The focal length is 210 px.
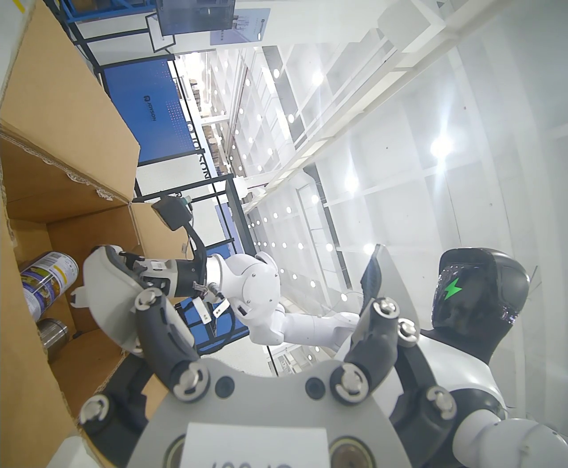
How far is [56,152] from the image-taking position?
0.194m

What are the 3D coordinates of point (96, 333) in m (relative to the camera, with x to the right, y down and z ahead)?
(-0.328, 0.180, 0.378)

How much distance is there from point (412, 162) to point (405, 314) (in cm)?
400.6

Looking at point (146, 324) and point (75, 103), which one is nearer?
point (146, 324)

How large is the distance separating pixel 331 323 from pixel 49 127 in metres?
0.609

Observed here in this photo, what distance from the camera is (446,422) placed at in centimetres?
6.2

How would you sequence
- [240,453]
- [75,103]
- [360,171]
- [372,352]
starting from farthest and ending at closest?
[360,171], [75,103], [372,352], [240,453]

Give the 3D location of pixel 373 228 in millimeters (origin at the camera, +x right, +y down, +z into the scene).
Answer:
(2119, -197, 4388)

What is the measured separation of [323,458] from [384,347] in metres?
0.040

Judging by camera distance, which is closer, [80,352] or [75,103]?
[75,103]

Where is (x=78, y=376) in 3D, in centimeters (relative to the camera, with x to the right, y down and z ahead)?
(-25.7, 18.5, 25.9)

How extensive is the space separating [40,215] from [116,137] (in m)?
0.188

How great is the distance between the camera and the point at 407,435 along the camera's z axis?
62 millimetres

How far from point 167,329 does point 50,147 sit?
234 millimetres

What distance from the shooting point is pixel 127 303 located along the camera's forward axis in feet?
0.316

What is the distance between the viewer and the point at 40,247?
0.360 meters

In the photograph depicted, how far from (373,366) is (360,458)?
2.6cm

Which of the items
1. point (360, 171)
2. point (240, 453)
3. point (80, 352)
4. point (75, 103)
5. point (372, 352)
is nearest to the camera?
point (240, 453)

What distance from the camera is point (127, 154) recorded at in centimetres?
36.8

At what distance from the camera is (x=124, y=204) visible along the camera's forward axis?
15.21 inches

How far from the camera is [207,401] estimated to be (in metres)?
0.061

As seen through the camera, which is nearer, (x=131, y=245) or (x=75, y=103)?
(x=75, y=103)

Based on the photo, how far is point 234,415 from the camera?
0.058 m
